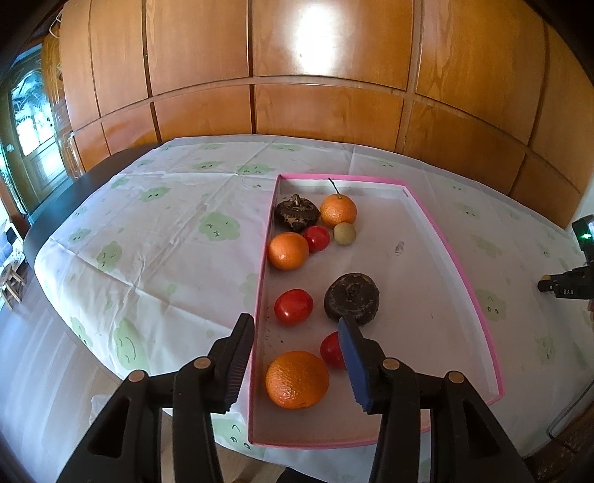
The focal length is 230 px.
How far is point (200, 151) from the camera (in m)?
0.45
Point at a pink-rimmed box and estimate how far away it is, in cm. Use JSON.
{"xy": [451, 256], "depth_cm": 19.2}
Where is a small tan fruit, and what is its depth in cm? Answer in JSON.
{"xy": [344, 233], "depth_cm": 22.3}
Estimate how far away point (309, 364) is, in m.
0.12
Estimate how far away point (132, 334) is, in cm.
16.2
